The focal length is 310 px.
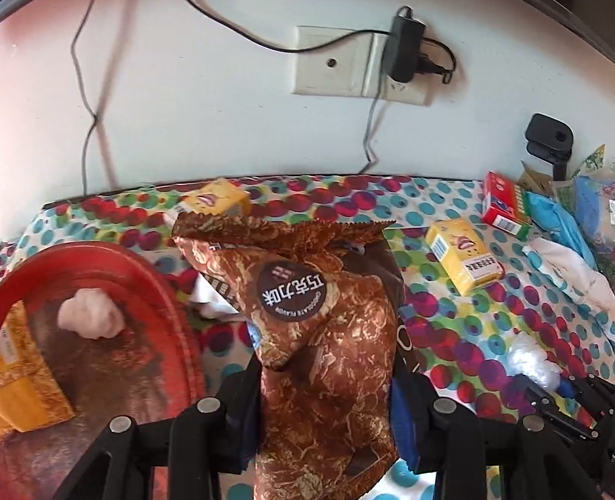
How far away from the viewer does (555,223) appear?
365 millimetres

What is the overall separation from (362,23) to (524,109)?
0.955 ft

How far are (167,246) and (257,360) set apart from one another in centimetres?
26.5

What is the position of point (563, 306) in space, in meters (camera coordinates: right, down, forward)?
(0.337, 0.071, 0.293)

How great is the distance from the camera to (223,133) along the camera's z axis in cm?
35.7

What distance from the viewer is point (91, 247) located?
0.262 metres

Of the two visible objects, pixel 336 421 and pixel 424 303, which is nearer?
pixel 336 421

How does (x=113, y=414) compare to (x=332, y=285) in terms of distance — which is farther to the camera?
(x=113, y=414)

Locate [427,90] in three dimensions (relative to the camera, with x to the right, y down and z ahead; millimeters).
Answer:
(152, -209, 336)

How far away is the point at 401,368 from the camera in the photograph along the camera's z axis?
0.093 m

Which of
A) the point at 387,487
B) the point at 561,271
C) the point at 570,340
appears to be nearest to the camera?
the point at 387,487

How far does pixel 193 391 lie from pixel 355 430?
5.69 inches

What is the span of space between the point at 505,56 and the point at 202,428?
482 millimetres

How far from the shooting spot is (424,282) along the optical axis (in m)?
0.308

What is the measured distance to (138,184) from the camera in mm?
389

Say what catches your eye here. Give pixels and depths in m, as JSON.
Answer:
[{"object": "brown snack bag", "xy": [326, 350], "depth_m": 0.092}, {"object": "red tray", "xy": [172, 300], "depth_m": 0.233}, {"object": "dotted cloth", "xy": [456, 340], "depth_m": 0.265}]

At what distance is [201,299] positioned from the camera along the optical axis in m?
0.241

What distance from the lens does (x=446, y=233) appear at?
0.317 meters
